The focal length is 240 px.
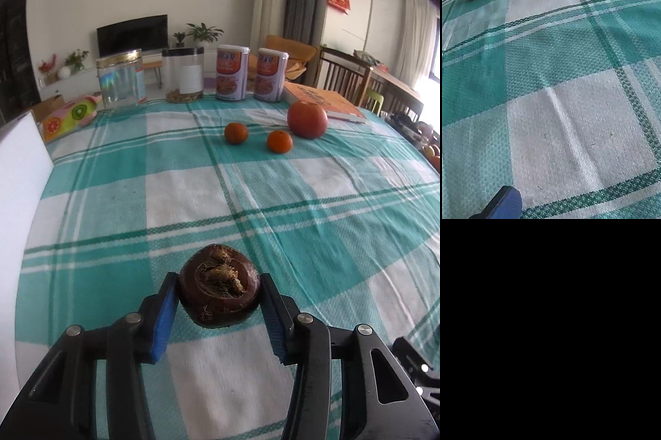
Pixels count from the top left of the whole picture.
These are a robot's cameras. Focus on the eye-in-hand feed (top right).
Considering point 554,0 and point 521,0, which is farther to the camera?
point 521,0

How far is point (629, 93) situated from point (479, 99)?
107 millimetres

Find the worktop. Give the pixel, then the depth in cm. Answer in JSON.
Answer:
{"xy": [659, 67], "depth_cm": 14.6}

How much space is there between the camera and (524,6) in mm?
245

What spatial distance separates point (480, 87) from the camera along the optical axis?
185 mm

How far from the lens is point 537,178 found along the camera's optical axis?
126mm

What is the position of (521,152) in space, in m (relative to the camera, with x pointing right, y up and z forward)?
(-0.018, -0.024, 0.138)

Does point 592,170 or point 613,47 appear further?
point 613,47

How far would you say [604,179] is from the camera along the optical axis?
114 millimetres

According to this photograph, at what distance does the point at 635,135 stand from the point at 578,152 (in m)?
0.03

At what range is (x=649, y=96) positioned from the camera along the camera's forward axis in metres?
0.14

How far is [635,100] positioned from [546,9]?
0.14m

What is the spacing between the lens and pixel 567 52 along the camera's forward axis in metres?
0.18

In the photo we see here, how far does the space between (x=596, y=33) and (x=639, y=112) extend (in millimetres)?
83

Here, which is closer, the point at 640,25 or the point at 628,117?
the point at 628,117

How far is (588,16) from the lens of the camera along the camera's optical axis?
0.664 feet

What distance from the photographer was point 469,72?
0.660 ft

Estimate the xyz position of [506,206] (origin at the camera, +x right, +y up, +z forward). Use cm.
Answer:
(-2.2, -4.3, 10.4)
